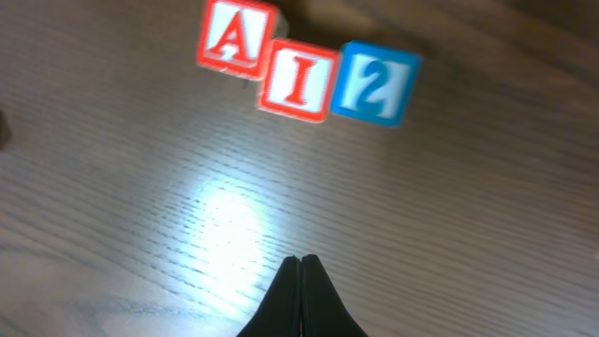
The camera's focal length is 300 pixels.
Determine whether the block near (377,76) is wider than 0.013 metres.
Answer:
Yep
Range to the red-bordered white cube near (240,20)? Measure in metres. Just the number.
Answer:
0.124
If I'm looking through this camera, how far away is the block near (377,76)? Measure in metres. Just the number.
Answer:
0.123
